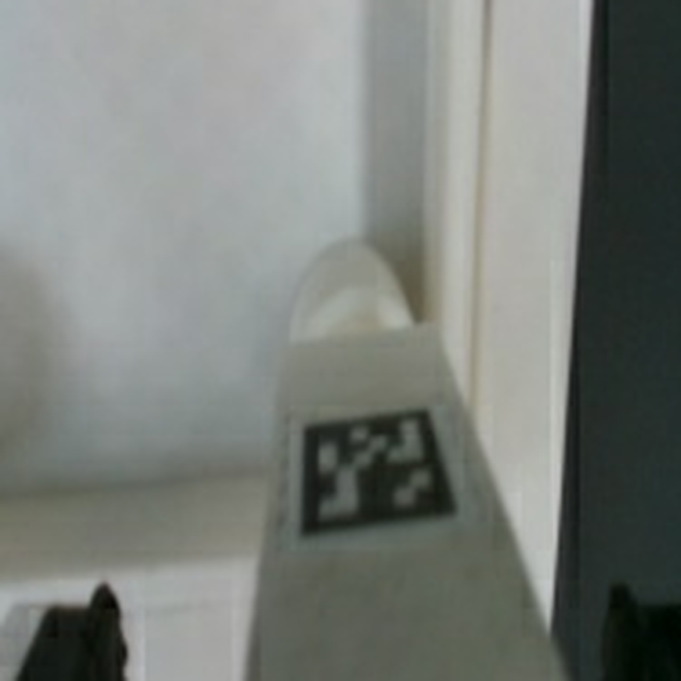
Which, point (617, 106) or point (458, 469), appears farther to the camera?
point (617, 106)

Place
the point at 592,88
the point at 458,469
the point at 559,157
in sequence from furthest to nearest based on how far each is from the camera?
the point at 592,88, the point at 559,157, the point at 458,469

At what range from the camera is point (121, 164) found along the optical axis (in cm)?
14.6

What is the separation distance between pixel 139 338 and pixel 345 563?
101 millimetres

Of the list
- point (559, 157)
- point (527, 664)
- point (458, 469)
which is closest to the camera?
point (527, 664)

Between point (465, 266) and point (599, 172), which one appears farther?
point (599, 172)

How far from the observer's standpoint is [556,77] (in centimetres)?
12.3

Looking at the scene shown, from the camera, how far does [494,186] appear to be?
126mm

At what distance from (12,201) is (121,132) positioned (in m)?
0.03

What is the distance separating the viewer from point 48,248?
0.15 meters

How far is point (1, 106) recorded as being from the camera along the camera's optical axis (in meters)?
0.14

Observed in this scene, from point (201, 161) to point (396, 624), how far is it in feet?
0.34

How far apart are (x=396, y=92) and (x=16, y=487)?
12.1 centimetres

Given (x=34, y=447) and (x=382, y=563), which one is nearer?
(x=382, y=563)

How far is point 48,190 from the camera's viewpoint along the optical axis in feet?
0.48

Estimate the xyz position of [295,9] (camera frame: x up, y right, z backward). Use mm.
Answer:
(47, -11, -143)

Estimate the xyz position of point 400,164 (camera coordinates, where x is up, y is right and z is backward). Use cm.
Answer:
(2.6, 1.6, -15.0)

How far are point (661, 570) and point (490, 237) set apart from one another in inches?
3.82

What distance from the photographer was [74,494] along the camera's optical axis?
0.16 metres

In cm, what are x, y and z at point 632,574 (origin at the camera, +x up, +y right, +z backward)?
(-4.0, 8.9, -17.8)

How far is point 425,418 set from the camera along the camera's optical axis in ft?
0.30

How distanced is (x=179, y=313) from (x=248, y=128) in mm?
34

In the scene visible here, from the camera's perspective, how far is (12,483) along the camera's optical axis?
0.516 ft
